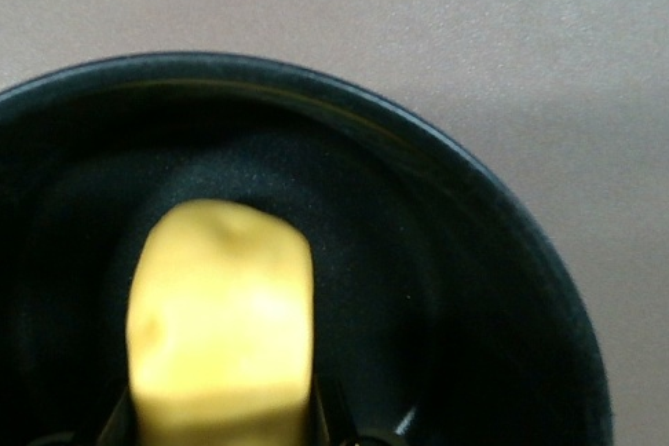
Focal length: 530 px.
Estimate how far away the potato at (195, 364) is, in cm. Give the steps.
True span: about 4.7 cm
Edges: (128, 364), (311, 364)
Apparent span = 311 - 128 = 183 px
Depth = focal length * true span / apparent span = 530 * 4.7 / 183 = 13.6 cm
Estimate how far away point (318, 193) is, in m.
0.179
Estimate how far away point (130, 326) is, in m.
0.138
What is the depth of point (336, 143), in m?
0.174
